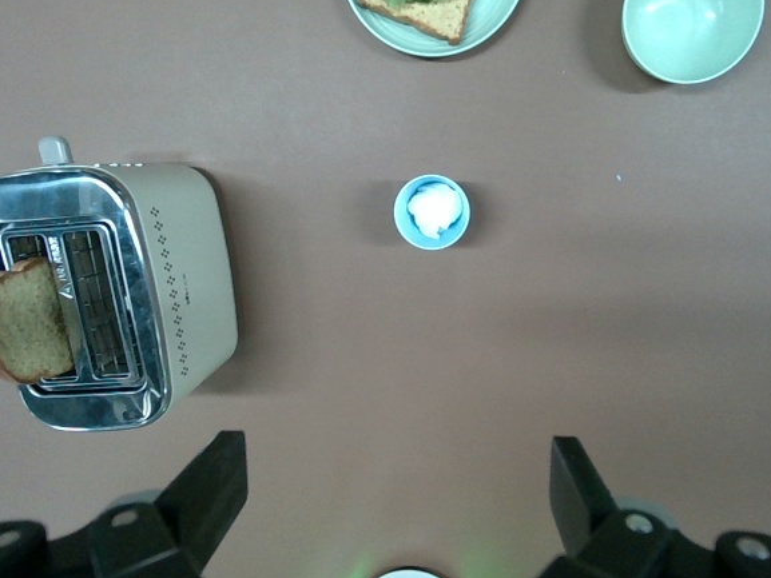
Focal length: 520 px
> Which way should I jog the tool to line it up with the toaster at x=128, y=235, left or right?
left
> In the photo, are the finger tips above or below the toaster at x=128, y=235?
below
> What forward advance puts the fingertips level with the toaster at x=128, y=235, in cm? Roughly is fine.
roughly 30 cm
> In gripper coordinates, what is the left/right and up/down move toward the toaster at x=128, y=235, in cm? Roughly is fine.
left: 26 cm, up: 7 cm
